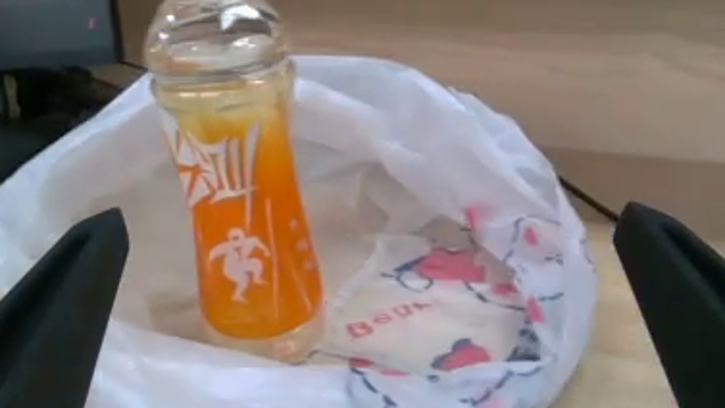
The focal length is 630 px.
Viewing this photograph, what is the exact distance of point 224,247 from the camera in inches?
12.00

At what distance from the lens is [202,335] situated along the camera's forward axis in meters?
0.331

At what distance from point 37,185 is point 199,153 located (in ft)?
0.251

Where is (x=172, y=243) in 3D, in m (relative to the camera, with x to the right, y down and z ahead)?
(-0.107, 0.023, 0.347)

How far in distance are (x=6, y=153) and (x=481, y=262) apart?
20.13 inches

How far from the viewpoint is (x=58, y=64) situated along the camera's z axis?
1.867 feet

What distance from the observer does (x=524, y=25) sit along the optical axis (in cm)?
54.0

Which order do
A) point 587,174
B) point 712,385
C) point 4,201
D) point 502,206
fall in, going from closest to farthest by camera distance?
1. point 712,385
2. point 4,201
3. point 502,206
4. point 587,174

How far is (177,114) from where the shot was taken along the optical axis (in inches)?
10.88

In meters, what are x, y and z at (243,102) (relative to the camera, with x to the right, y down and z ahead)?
(-0.052, -0.043, 0.272)

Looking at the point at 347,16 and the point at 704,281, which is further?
the point at 347,16

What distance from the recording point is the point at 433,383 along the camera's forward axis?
266 millimetres

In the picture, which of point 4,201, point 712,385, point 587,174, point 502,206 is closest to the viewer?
point 712,385

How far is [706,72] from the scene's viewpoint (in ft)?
1.629

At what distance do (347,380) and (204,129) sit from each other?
0.416 ft

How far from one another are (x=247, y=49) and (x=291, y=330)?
5.73 inches

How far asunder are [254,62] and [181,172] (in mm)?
65

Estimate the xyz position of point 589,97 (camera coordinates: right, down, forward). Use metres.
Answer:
(0.189, -0.088, 0.542)

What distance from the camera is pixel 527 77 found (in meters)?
0.557

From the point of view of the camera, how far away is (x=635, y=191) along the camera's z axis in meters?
0.489

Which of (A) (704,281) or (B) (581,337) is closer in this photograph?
(A) (704,281)

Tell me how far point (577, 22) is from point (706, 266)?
1.507ft

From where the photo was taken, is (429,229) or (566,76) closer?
(429,229)
